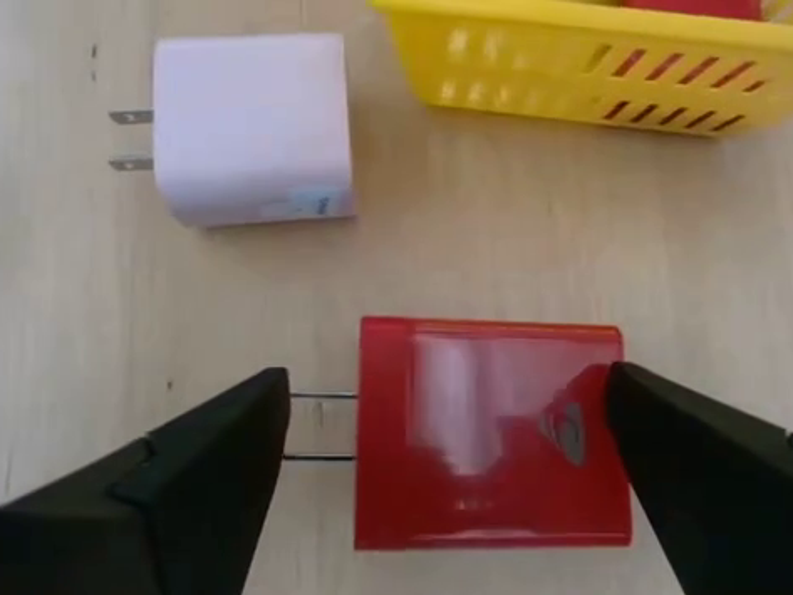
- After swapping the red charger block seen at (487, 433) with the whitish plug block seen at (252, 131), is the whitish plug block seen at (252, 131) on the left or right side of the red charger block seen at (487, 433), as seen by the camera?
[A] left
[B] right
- B
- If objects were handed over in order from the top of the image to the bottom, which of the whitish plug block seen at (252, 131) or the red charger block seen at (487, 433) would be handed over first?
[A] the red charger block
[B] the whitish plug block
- B
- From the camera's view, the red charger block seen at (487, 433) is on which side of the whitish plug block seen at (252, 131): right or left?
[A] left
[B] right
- B
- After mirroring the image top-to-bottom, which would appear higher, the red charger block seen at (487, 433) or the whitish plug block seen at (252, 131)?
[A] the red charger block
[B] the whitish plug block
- A
